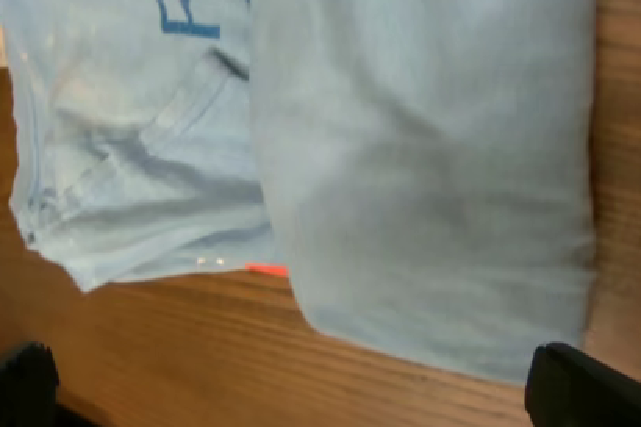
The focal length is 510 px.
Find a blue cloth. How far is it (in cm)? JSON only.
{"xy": [422, 2], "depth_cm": 18.0}
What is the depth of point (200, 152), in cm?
25.7
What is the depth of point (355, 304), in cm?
22.4
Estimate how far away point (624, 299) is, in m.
0.19
